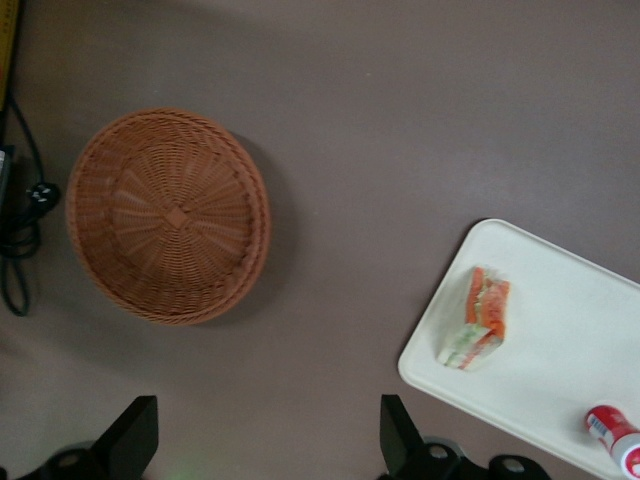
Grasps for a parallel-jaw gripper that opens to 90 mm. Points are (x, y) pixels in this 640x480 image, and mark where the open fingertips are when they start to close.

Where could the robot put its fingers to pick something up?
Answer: [[444, 320], [507, 350]]

